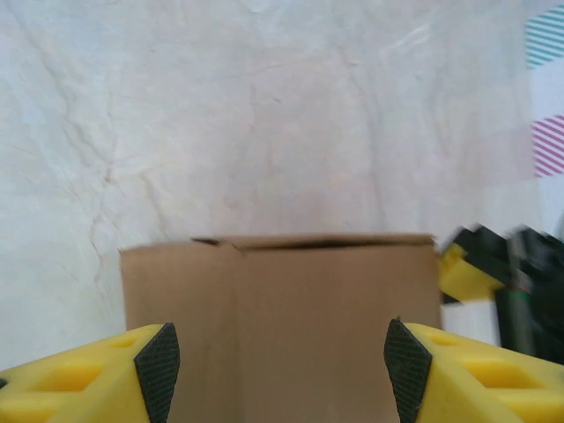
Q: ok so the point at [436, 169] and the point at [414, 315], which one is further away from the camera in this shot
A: point at [436, 169]
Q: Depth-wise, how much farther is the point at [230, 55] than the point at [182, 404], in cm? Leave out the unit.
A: 8.6
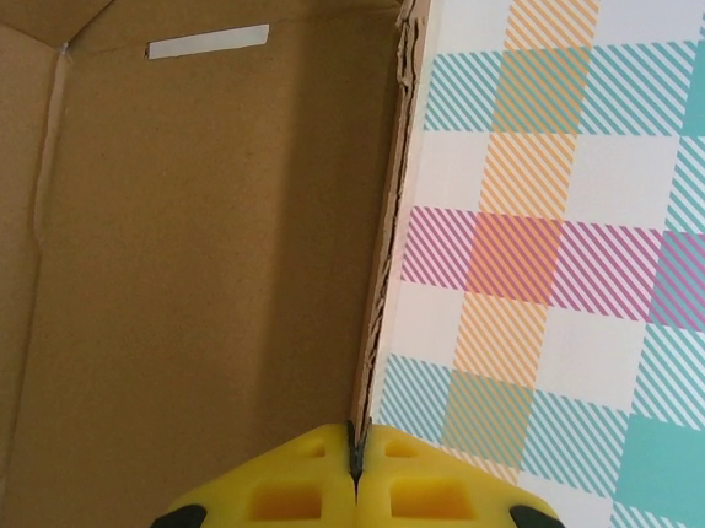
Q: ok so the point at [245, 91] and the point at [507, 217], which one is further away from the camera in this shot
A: point at [507, 217]
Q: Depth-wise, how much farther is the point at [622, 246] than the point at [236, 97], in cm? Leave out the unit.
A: 31.2
